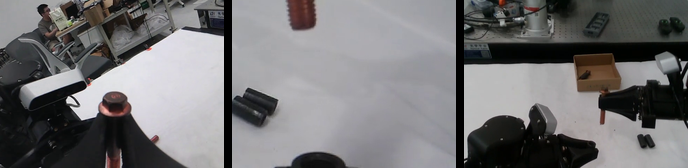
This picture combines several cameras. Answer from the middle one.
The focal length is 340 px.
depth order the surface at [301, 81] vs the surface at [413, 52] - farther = surface at [413, 52]
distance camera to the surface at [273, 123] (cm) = 32.5
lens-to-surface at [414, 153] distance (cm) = 36.7
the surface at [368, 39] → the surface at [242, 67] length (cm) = 24.6
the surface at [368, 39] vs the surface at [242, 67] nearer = surface at [242, 67]
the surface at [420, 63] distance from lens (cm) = 55.6
